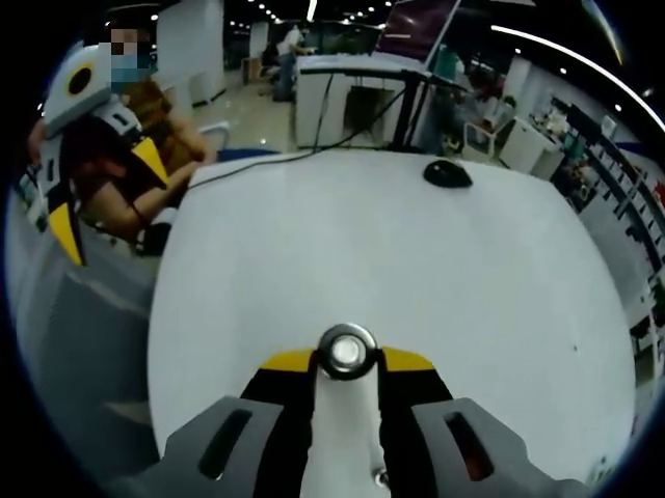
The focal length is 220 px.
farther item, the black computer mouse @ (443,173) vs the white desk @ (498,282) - The black computer mouse
